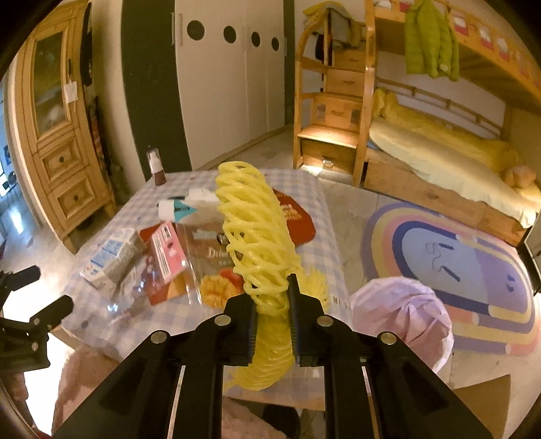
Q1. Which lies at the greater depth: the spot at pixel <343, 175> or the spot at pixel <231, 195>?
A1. spot at pixel <343, 175>

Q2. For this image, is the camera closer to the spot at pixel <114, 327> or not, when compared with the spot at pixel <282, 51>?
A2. Yes

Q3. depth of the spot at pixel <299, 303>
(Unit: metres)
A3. 0.09

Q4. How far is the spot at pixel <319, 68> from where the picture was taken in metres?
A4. 1.25

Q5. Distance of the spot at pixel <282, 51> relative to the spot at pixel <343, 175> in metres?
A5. 1.67

